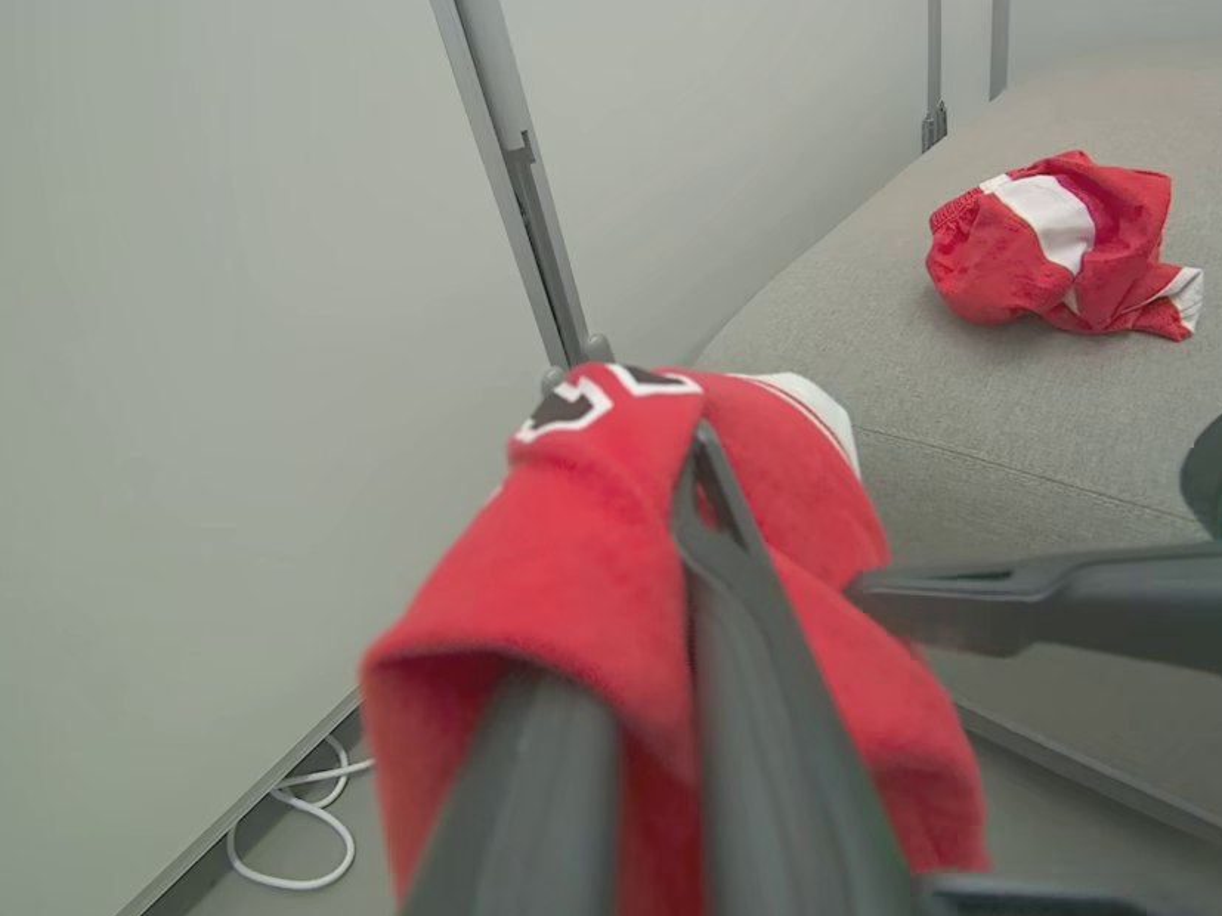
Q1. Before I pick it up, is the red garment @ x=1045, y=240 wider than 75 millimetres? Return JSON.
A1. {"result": true}

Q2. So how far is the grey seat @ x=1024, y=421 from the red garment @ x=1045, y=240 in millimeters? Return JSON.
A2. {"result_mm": 119}

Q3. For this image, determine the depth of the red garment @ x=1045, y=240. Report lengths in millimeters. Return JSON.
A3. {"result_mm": 465}

